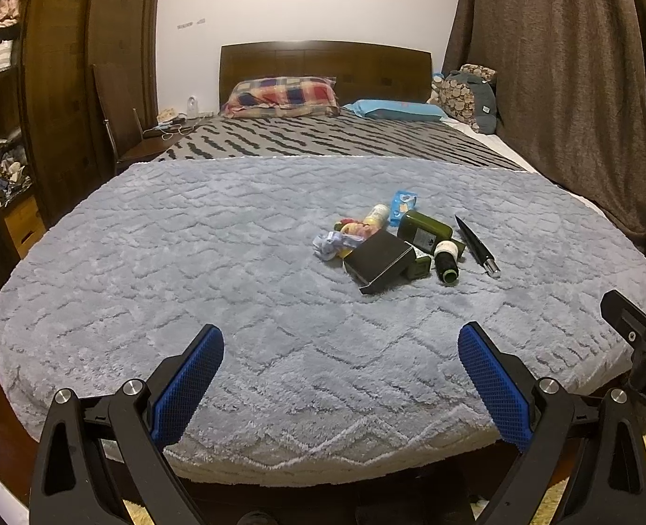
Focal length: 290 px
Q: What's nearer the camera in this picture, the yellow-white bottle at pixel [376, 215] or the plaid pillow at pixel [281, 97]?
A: The yellow-white bottle.
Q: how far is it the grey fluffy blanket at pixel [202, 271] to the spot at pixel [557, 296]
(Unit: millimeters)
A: 513 millimeters.
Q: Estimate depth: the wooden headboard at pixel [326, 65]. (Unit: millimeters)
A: 1572 millimeters.
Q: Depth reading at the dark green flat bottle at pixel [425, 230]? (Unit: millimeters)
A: 403 millimeters.
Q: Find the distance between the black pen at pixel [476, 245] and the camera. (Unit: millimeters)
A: 400 millimeters.
